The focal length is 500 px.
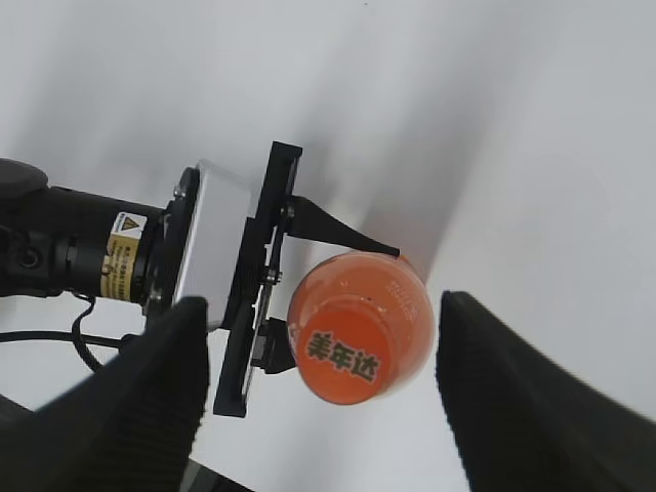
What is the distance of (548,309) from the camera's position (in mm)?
360

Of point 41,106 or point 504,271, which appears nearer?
point 504,271

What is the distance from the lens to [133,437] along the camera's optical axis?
0.077 meters

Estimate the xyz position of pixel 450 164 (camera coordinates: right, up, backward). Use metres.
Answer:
(0.090, 0.047, -0.375)

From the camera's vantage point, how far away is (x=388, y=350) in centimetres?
14.6

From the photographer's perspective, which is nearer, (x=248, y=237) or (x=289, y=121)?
(x=248, y=237)

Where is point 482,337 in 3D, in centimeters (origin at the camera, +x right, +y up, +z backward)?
(2.8, -2.1, -9.5)

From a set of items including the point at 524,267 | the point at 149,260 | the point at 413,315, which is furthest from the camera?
the point at 524,267

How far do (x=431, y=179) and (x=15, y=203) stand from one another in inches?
10.41

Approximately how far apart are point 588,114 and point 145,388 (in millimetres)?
366

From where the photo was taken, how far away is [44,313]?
0.427m

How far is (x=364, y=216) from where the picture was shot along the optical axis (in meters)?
0.385

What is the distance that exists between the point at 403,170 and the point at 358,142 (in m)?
0.041

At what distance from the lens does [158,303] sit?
209 millimetres

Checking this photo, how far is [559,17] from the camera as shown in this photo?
36.6 centimetres

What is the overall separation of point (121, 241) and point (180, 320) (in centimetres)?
17.9

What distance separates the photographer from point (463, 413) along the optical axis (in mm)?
104

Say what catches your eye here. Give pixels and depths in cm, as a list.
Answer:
- cap (354, 350): 14.5 cm
